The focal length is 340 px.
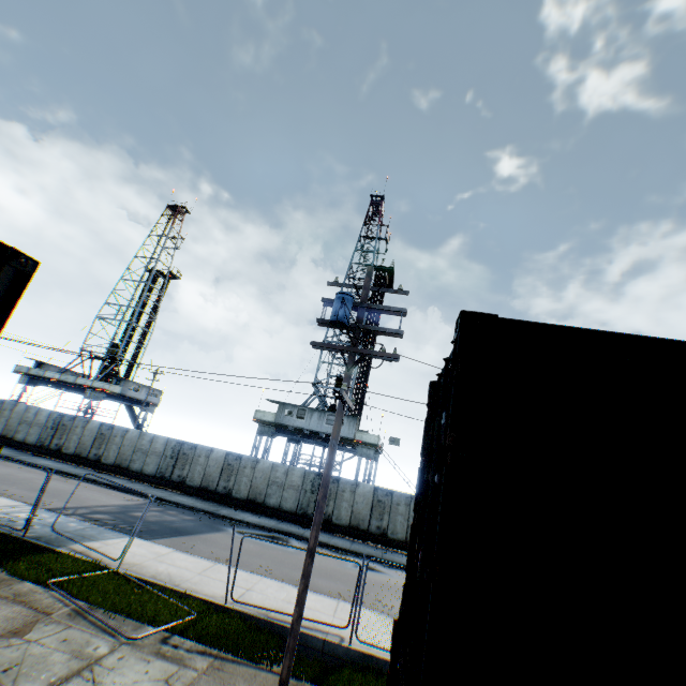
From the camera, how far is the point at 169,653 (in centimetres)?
745

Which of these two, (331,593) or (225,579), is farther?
(331,593)

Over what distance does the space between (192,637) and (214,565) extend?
4.88 meters

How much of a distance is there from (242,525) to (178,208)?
160 feet

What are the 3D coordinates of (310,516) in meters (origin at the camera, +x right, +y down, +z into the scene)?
(-2.19, 11.60, 22.98)

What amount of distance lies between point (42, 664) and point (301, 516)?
702 inches

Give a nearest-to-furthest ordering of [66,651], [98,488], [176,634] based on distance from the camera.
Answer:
[66,651] < [176,634] < [98,488]

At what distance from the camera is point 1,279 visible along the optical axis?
3453mm

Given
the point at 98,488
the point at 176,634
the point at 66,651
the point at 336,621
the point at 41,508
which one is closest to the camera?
the point at 66,651

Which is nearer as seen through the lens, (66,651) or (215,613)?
(66,651)

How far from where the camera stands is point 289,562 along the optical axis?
615 inches

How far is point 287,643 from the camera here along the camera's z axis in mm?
6961

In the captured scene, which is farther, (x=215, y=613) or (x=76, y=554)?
(x=76, y=554)

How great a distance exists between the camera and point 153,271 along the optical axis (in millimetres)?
47750

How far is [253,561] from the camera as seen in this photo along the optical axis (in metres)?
14.7

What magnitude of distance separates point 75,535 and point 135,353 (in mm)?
40240

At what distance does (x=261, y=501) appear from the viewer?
23734 millimetres

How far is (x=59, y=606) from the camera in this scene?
8.24m

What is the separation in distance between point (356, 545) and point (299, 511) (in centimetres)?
456

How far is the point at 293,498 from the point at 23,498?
14.2 meters

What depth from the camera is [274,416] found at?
29.3m

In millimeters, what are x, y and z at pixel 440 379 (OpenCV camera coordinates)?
(1172, 447, 4145)

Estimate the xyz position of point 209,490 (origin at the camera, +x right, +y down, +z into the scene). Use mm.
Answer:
(-9508, 10500, 24438)
